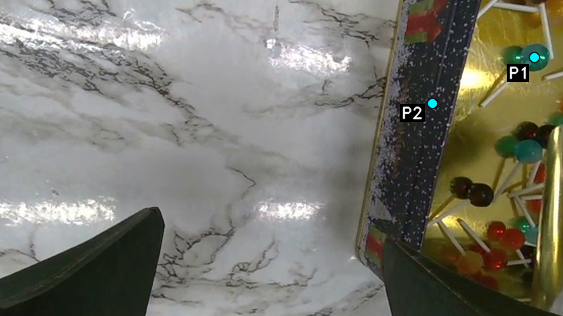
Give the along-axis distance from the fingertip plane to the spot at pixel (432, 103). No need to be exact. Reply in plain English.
0.06 m from the fingertips.
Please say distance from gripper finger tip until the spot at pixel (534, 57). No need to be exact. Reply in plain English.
Looks like 0.18 m.
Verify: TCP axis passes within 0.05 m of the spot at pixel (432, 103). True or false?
false
